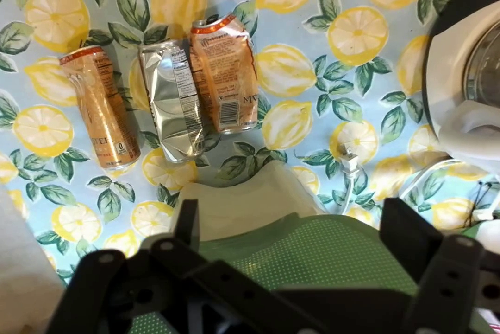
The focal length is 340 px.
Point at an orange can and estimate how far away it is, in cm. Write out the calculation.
Position in the image: (101, 108)
Opposite edges: (80, 48), (125, 165)
Size in the image = sqrt((125 - 80)**2 + (165 - 48)**2) = 125 px
True size ~ 15.2 cm
Distance from the camera = focal length * true size / size in the image = 340 * 15.2 / 125 = 41.3 cm
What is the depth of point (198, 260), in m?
0.106
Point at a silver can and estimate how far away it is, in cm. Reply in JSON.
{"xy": [173, 99], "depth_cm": 43.7}
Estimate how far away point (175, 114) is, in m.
0.445
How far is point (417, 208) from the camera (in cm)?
57.6
